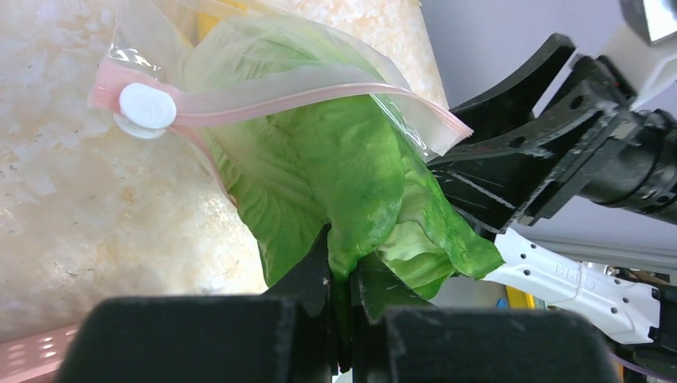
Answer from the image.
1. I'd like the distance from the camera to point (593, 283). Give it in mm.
~401 mm
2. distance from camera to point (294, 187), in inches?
~5.3 in
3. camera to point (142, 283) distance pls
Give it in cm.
~30.2 cm
